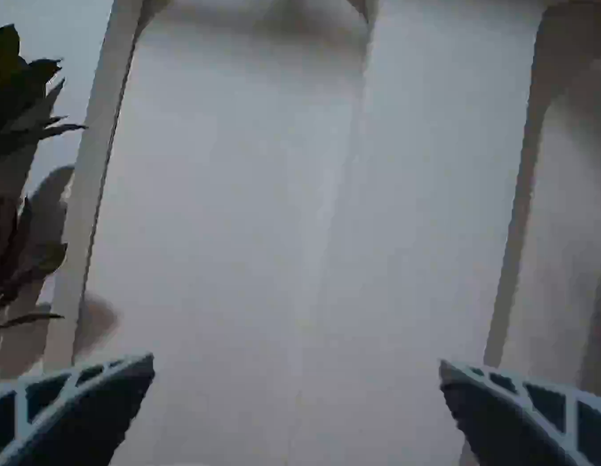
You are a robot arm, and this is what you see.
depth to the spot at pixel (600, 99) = 1.473 metres
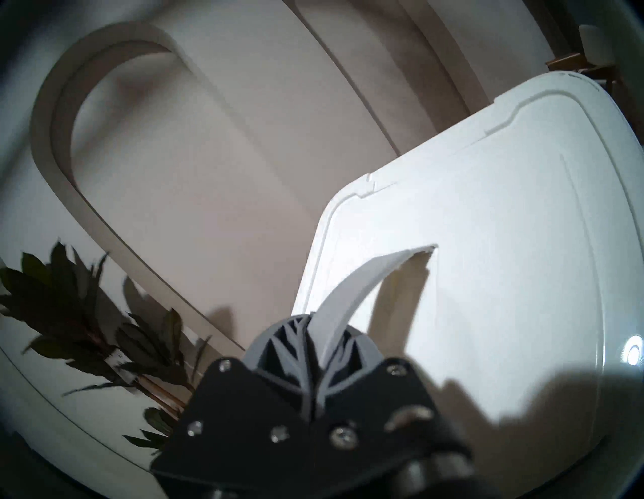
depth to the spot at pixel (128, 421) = 1.228 metres
